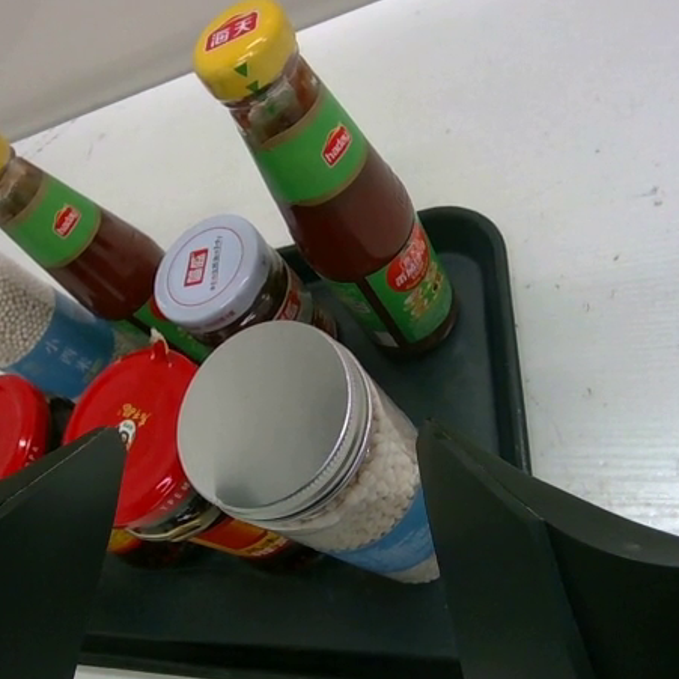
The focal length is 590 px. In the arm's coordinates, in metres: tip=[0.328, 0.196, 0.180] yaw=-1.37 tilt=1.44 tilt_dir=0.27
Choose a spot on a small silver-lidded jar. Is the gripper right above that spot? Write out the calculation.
Small silver-lidded jar: at (294, 441)
Spot straight below the gripper: (287, 450)
Offset right in the picture ≈ 0.002 m
Offset up in the picture ≈ 0.003 m
Picture right, in the arm's axes = (cos(yaw), sin(yaw)) = (cos(-1.37), sin(-1.37)) = (0.199, -0.980)
Picture up, in the arm's axes = (-sin(yaw), cos(yaw)) = (0.980, 0.199)
Move = offset right × picture right + offset up × picture up = 0.002 × (0.199, -0.980) + 0.003 × (0.980, 0.199) = (0.003, -0.001) m
Target = tip + move = (0.328, 0.196) + (0.003, -0.001) = (0.331, 0.195) m
Distance to move = √(0.003² + (-0.001)²) = 0.003 m
Lined up (within 0.02 m)? 0.003 < 0.02, so yes
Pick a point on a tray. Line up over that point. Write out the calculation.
Tray: at (331, 627)
Spot straight below the gripper: (287, 450)
Offset right in the picture ≈ -0.059 m (measured in the arm's xy plane; from this camera angle, the point appears right of the landing spot)
Offset up in the picture ≈ -0.023 m
Picture right, in the arm's axes = (cos(yaw), sin(yaw)) = (cos(-1.37), sin(-1.37)) = (0.199, -0.980)
Picture up, in the arm's axes = (-sin(yaw), cos(yaw)) = (0.980, 0.199)
Move = offset right × picture right + offset up × picture up = -0.059 × (0.199, -0.980) + (-0.023) × (0.980, 0.199) = (-0.034, 0.053) m
Target = tip + move = (0.328, 0.196) + (-0.034, 0.053) = (0.294, 0.249) m
Distance to move = √((-0.034)² + 0.053²) = 0.063 m
Lined up already (within 0.02 m)? 0.063 ≥ 0.02, so no
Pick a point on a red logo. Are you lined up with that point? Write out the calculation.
Red logo: at (337, 140)
Spot straight below the gripper: (287, 450)
Offset right in the picture ≈ 0.020 m
Offset up in the picture ≈ 0.113 m
Picture right, in the arm's axes = (cos(yaw), sin(yaw)) = (cos(-1.37), sin(-1.37)) = (0.199, -0.980)
Picture up, in the arm's axes = (-sin(yaw), cos(yaw)) = (0.980, 0.199)
Move = offset right × picture right + offset up × picture up = 0.020 × (0.199, -0.980) + 0.113 × (0.980, 0.199) = (0.115, 0.003) m
Target = tip + move = (0.328, 0.196) + (0.115, 0.003) = (0.443, 0.199) m
Distance to move = √(0.115² + 0.003²) = 0.115 m
Lined up (within 0.02 m)? 0.115 ≥ 0.02, so no
